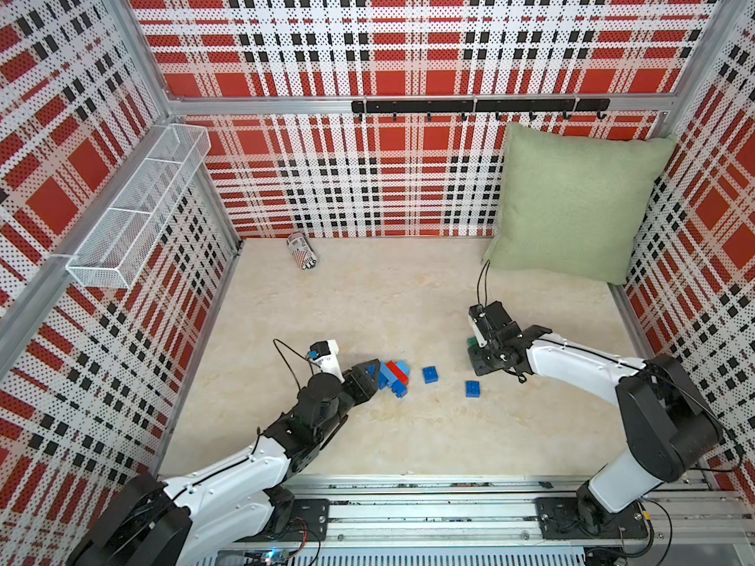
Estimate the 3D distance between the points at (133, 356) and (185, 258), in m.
0.296
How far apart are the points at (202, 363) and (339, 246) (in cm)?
52.0
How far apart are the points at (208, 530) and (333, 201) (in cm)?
87.7
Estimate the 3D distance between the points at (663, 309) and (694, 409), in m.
0.620
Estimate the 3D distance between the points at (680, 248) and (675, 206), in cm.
10.6
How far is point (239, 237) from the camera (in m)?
1.276
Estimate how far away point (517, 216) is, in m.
1.032
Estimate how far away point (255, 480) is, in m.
0.546
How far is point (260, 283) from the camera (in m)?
1.140
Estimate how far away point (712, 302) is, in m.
0.837
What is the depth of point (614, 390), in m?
0.479
